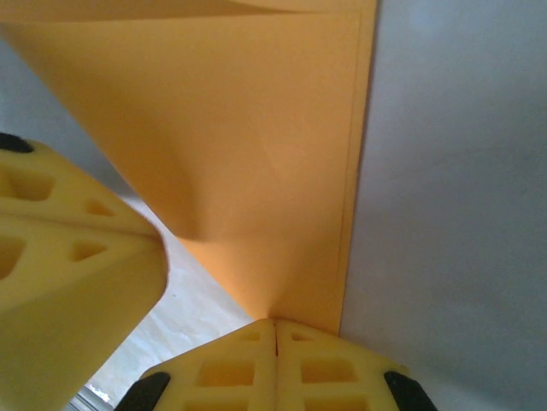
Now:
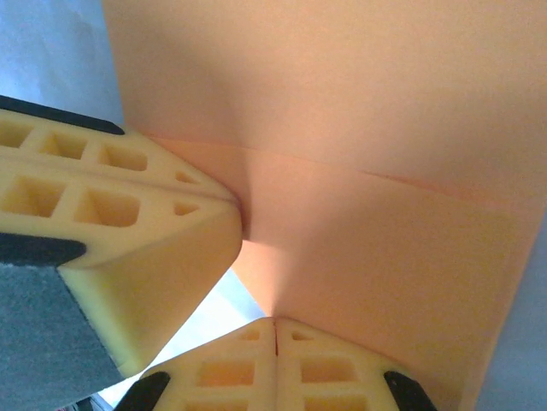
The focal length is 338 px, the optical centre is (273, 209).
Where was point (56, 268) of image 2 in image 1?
out of view
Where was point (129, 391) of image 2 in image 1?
on the gripper
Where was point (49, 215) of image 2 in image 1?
out of view
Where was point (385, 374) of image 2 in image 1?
on the gripper
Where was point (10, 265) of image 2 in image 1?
out of view
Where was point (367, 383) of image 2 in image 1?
on the gripper
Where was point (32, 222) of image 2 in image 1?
out of view
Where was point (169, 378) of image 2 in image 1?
on the gripper
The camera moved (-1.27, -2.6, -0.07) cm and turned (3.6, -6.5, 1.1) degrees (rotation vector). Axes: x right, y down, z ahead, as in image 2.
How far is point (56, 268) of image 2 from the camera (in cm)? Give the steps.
In image 1: out of view, so can't triangulate
Depth by eye ~ 4.9 cm
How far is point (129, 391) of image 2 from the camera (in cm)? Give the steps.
In image 1: it moves with the camera, so can't triangulate
Depth by eye ~ 5.8 cm
